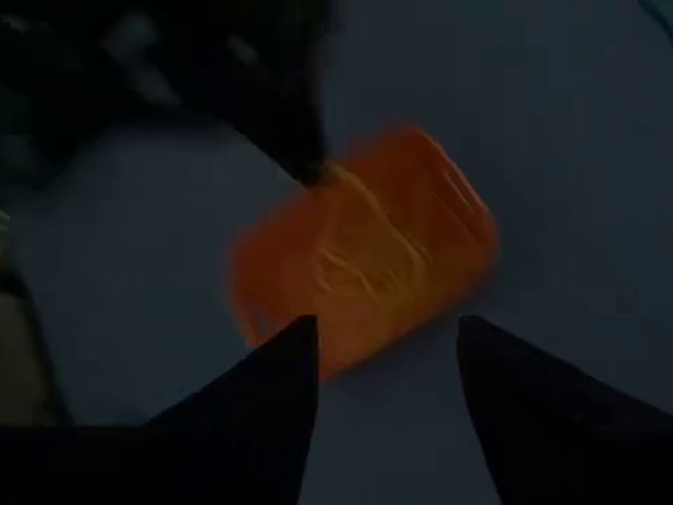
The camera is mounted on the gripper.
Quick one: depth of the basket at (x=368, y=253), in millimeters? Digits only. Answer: 304
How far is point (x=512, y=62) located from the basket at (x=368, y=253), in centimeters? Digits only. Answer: 17.1
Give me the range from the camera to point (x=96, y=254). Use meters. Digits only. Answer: 0.431
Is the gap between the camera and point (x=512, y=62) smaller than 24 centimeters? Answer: No
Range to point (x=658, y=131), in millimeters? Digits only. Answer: 269
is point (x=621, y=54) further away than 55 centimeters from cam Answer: No
